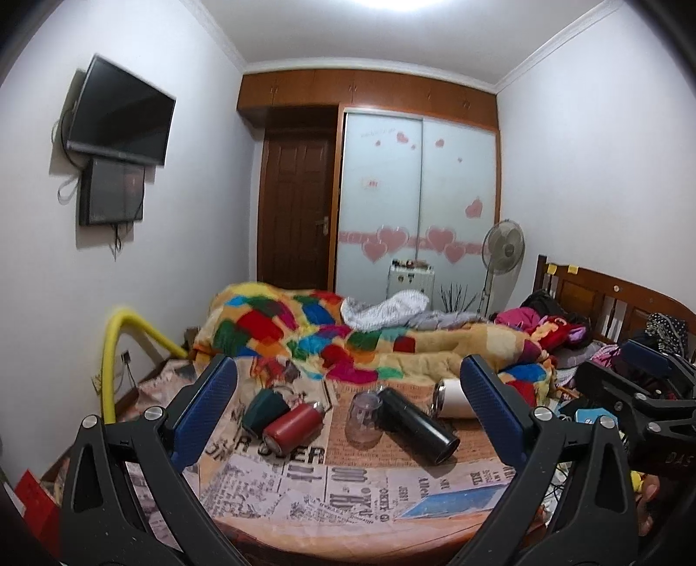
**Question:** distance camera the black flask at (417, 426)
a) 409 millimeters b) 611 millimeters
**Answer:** a

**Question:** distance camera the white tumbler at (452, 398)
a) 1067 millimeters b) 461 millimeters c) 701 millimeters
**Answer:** b

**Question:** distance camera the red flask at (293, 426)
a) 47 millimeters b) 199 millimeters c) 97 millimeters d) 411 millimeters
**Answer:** d

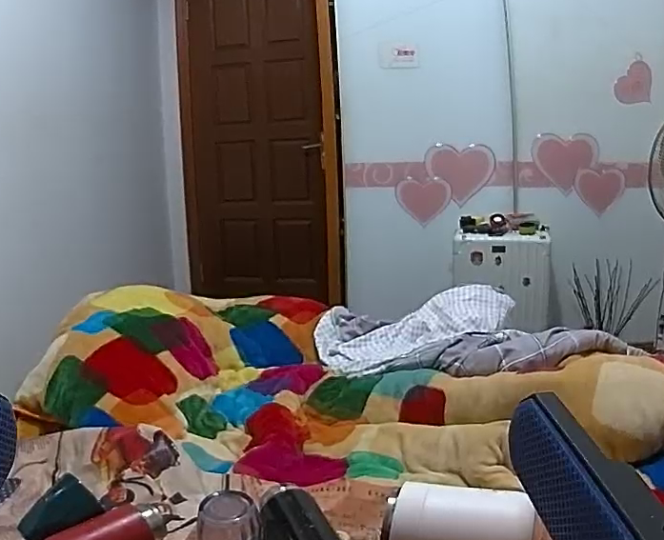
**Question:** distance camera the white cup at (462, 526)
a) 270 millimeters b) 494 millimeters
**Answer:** b

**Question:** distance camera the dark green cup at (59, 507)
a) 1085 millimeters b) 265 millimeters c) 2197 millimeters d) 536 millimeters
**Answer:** d

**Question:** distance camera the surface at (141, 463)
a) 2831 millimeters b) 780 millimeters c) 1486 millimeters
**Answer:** b

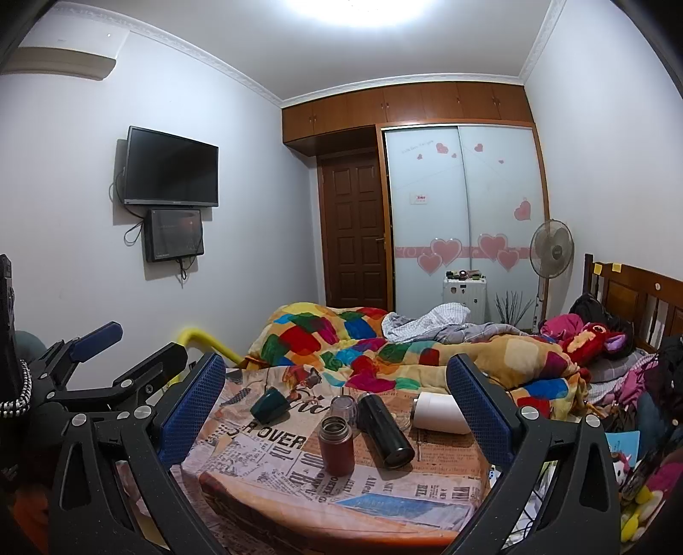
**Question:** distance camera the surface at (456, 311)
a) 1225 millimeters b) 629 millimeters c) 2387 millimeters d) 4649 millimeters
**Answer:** a

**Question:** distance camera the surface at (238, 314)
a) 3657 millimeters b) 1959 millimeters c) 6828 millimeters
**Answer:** b

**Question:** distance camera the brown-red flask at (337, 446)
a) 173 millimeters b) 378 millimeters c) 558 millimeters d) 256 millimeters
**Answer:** b

